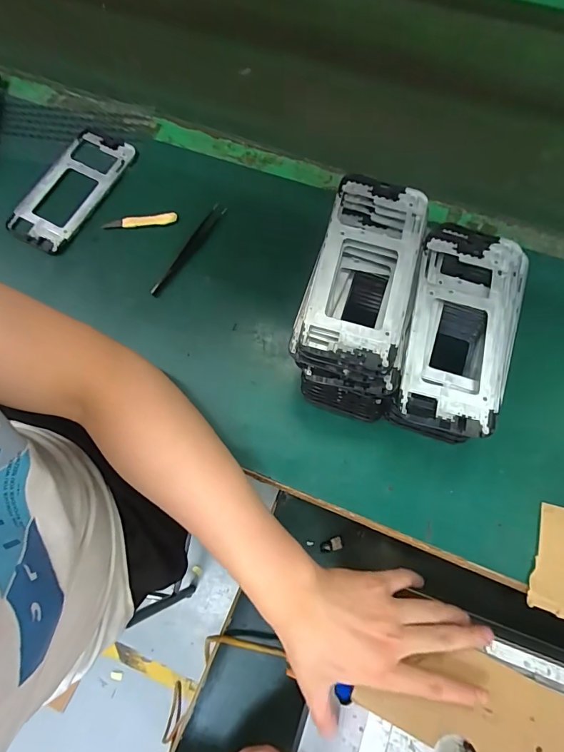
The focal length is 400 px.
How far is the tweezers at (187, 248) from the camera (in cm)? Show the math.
Opposite edges: (222, 206), (154, 296)
Physical span across the view ≈ 11.9 cm
Span in pixels = √((222 - 154)² + (296 - 206)²) = 113 px
Depth = focal length × physical span / span in pixels = 400 × 11.9 / 113 = 42.1 cm
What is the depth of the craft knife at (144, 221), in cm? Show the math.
Opposite edges: (102, 226), (178, 218)
Physical span across the view ≈ 8.3 cm
Span in pixels = √((178 - 102)² + (226 - 218)²) = 76 px
Depth = focal length × physical span / span in pixels = 400 × 8.3 / 76 = 43.7 cm
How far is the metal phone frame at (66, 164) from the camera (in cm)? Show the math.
Opposite edges: (112, 139), (29, 243)
Physical span across the view ≈ 15.0 cm
Span in pixels = √((112 - 29)² + (243 - 139)²) = 133 px
Depth = focal length × physical span / span in pixels = 400 × 15.0 / 133 = 45.1 cm
